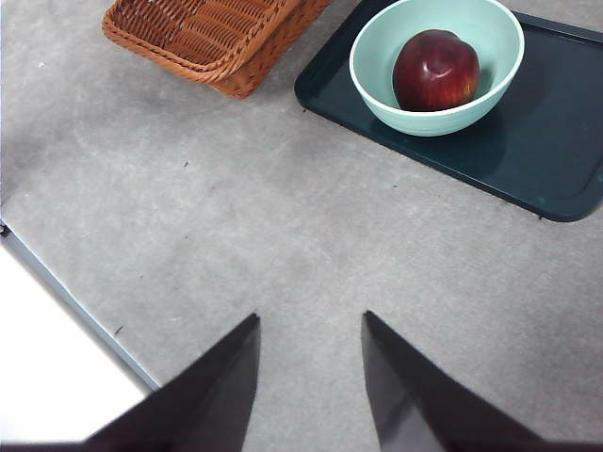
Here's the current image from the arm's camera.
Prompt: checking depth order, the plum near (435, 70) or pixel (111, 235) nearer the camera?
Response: the plum near (435, 70)

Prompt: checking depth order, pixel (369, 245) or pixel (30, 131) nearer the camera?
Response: pixel (369, 245)

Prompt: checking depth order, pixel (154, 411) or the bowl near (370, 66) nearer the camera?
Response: pixel (154, 411)

